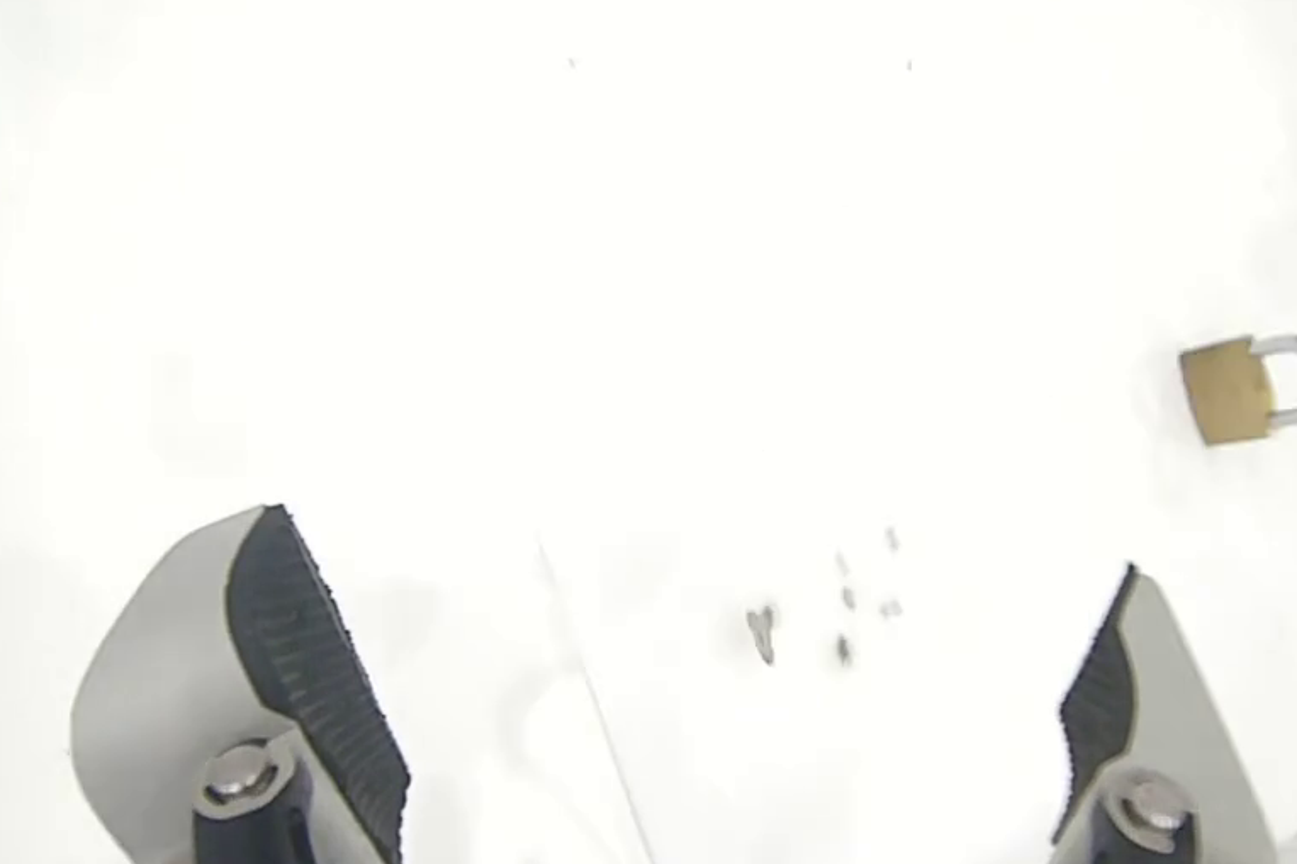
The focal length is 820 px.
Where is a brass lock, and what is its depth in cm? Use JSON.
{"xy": [1231, 384], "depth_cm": 33.9}
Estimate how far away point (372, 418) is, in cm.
25.3
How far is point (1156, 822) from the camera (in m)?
0.09
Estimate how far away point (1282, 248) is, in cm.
38.2
